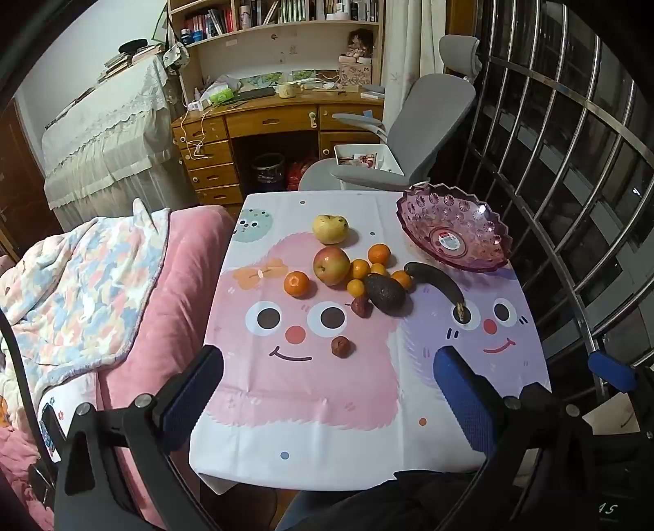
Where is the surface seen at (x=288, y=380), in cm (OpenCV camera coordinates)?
(-5.9, 16.5, 37.5)

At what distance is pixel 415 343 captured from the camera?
404mm

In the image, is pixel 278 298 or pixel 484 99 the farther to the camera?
pixel 484 99

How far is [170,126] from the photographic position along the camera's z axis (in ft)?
3.485

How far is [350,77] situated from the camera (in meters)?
1.214

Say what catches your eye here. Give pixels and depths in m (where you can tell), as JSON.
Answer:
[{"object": "blackened banana", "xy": [437, 283], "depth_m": 0.455}, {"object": "yellow pear", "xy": [330, 229], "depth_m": 0.495}, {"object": "dark avocado", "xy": [385, 293], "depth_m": 0.411}, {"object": "red apple", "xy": [332, 264], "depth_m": 0.438}, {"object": "purple glass bowl", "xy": [453, 229]}]

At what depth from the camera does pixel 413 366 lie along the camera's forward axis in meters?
0.381

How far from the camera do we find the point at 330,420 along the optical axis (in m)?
0.336

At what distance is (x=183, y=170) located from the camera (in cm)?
136.4

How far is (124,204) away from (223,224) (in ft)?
3.805

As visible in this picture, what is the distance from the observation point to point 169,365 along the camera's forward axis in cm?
52.9

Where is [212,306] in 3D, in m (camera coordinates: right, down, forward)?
(-0.221, 0.058, 0.455)

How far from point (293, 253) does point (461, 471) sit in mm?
528

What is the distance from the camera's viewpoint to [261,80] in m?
1.307

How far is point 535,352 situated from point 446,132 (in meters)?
0.619

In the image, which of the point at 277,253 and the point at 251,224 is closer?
the point at 277,253

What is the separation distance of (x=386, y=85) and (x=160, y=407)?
1.276m

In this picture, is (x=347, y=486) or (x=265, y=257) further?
(x=265, y=257)
